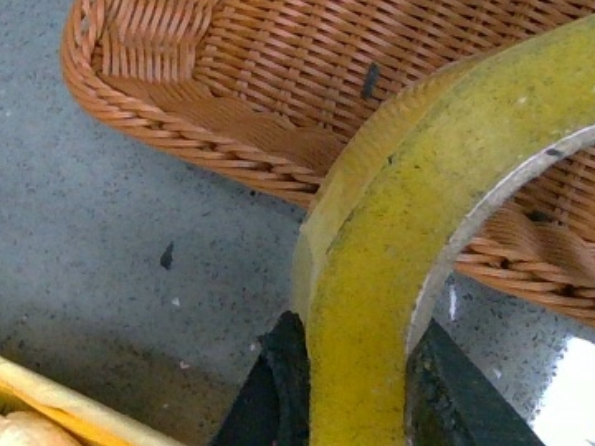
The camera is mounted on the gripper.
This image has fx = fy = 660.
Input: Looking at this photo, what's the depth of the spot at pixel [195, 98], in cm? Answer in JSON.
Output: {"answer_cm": 28.4}
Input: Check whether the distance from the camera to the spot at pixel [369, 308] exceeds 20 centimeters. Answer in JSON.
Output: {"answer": false}
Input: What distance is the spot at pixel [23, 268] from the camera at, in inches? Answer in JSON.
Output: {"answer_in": 12.9}
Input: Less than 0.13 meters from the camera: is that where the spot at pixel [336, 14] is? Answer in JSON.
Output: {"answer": false}
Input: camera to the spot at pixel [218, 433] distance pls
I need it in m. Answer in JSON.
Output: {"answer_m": 0.073}
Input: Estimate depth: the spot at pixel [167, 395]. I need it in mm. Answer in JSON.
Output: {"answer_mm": 302}
